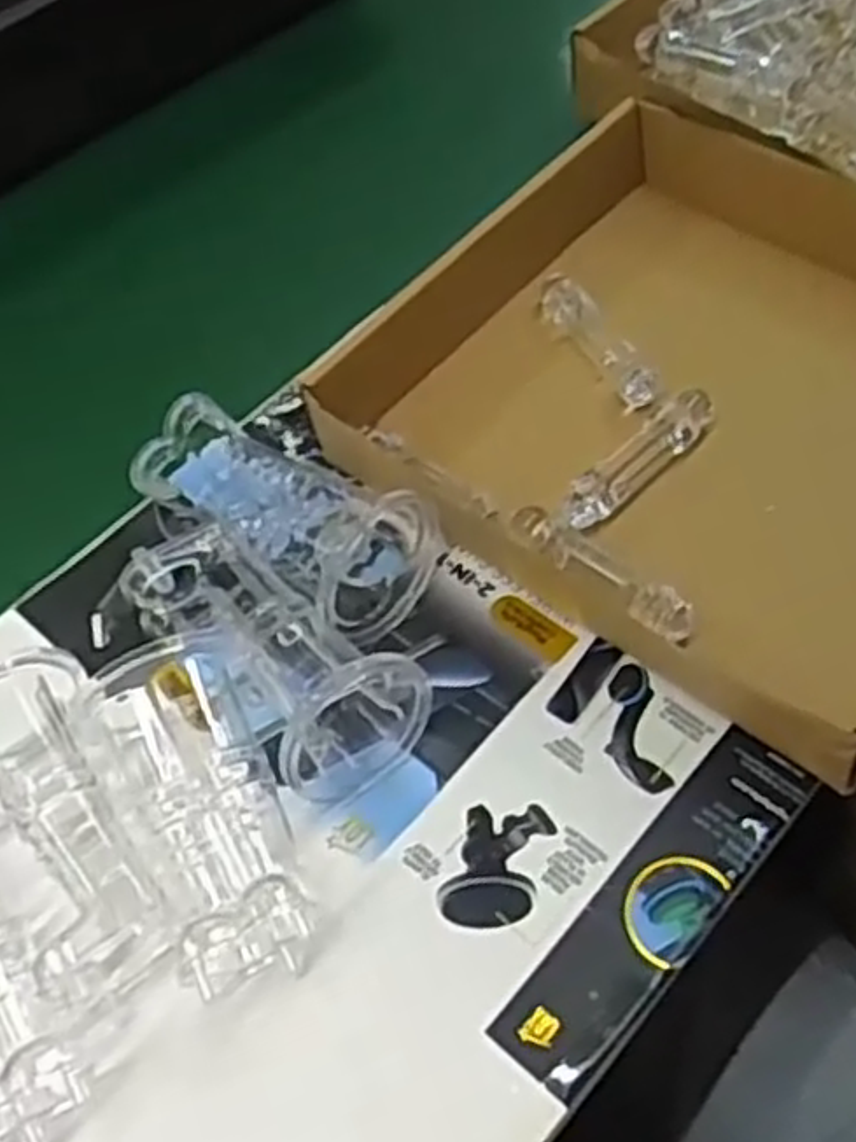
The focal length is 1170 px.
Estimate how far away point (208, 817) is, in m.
0.439
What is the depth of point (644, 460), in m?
0.552
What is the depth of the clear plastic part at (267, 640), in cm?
50.0
